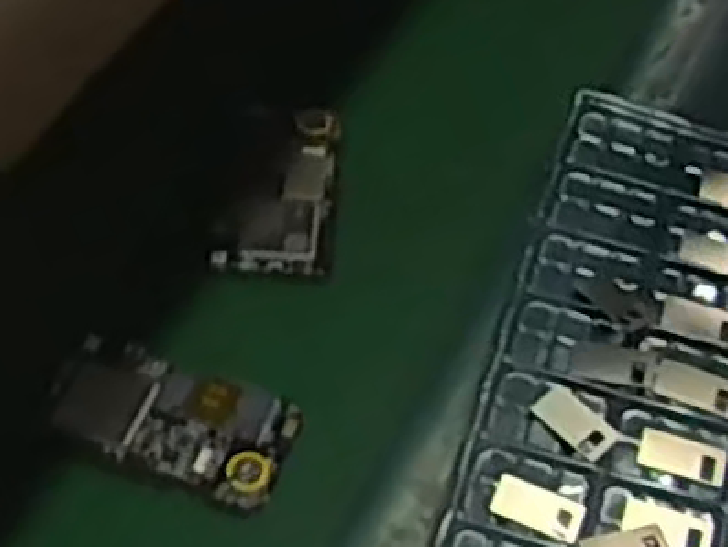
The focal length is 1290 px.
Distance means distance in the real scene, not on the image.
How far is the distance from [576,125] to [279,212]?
17.9cm

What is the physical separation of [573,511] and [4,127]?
1.325ft

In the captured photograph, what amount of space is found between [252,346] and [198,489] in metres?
0.086

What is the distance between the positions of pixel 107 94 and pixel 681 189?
323mm

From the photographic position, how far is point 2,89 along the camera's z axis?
79.0cm

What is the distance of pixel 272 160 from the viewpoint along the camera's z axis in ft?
2.417

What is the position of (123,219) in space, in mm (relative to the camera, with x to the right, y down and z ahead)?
(-126, -28, 694)

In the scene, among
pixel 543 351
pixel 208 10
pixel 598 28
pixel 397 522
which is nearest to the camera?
pixel 397 522

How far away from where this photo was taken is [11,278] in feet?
2.178

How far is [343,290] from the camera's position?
0.699 meters

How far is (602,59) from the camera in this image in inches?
38.20

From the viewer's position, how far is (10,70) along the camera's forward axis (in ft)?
2.612

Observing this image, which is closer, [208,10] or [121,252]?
[121,252]

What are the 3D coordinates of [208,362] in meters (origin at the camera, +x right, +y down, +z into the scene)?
(-0.080, 0.046, 0.667)

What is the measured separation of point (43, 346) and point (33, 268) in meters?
0.042

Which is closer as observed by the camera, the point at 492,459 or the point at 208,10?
the point at 492,459

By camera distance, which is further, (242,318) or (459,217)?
(459,217)

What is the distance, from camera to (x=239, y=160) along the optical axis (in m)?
0.729

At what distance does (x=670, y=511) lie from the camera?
0.614m

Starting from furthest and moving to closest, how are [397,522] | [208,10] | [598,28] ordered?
[598,28] > [208,10] > [397,522]

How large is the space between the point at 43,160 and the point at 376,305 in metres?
0.190

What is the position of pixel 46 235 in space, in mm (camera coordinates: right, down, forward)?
(-163, -19, 680)

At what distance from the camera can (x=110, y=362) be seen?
25.99 inches
